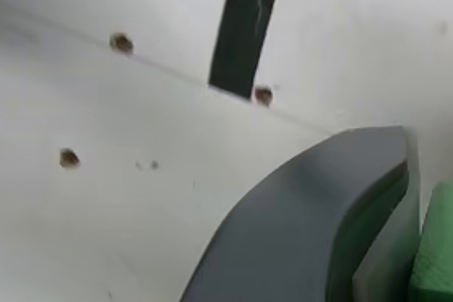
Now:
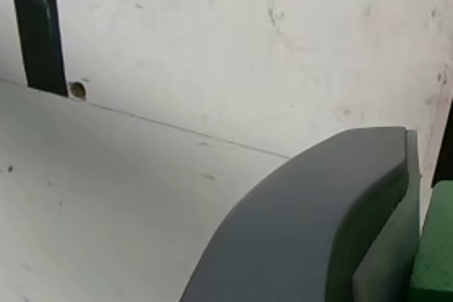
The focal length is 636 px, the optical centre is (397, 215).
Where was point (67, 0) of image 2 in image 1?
[284, 8]
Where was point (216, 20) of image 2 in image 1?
[438, 50]
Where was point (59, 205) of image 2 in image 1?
[195, 208]
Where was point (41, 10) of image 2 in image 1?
[252, 13]
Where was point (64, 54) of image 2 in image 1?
[260, 59]
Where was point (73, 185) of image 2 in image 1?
[220, 190]
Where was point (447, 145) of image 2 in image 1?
out of view
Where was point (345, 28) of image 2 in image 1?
out of view
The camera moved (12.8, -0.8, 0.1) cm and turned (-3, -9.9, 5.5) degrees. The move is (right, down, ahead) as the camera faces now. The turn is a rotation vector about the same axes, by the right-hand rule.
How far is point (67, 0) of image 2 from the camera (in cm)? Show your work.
Match in image 1: (284, 8)
Lens distortion: small
With the camera's turn undone = (284, 8) rotated by (3, 9.9, -5.5) degrees = (373, -19)
Parallax in x = 373 - 67 = 306 px
Pixels from centre = 373 - 397 = -24 px
Depth = (focal length · move right - pixels from centre · move ahead) / parallax = (636 · 12.8 - (-24) · 0.1) / 306 = (8140.8 - (-2.4)) / 306 = 8143.2 / 306 = 26.6 cm
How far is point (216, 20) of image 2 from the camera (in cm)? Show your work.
Match in image 1: (438, 50)
Lens distortion: small
With the camera's turn undone = (438, 50) rotated by (3, 9.9, -5.5) degrees = (534, 1)
Parallax in x = 534 - 216 = 318 px
Pixels from centre = 534 - 397 = 137 px
Depth = (focal length · move right - pixels from centre · move ahead) / parallax = (636 · 12.8 - 137 · 0.1) / 318 = (8140.8 - 13.7) / 318 = 8127.1 / 318 = 25.6 cm
